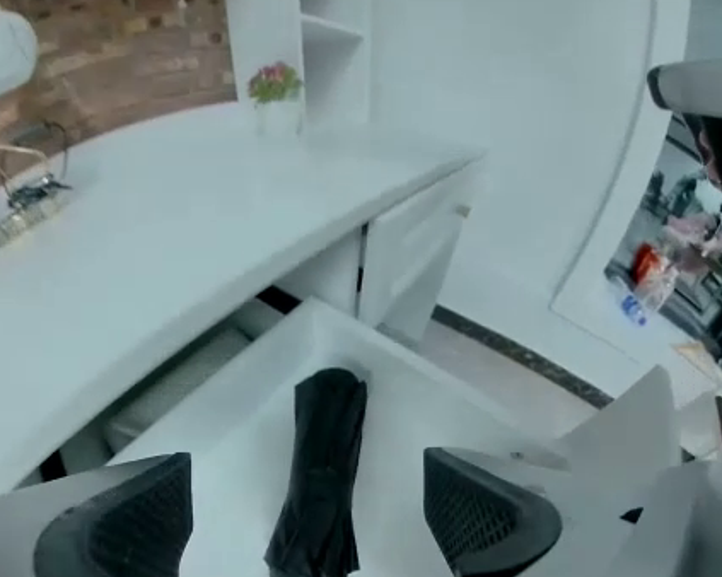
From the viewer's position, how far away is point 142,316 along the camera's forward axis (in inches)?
3.96

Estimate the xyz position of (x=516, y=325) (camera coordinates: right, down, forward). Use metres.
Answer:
(0.623, 0.129, 0.989)

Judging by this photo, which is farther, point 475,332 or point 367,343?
point 475,332

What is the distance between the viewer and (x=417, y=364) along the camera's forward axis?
0.237 m

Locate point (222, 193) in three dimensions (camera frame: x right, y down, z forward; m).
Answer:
(-0.128, -0.096, 0.221)

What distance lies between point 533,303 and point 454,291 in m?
0.301

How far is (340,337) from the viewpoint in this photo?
0.866 ft

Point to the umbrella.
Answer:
(326, 465)

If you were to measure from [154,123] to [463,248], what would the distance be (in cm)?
99.6

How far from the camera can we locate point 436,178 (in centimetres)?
33.7

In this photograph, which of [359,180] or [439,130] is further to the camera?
[439,130]

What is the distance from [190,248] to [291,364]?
161 millimetres

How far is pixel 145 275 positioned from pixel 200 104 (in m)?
0.718

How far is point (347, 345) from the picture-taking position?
263 mm

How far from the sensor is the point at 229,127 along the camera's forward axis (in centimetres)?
56.8

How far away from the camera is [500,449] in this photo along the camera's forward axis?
8.18 inches

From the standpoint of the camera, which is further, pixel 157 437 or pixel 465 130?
pixel 465 130

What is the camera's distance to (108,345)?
3.32 inches
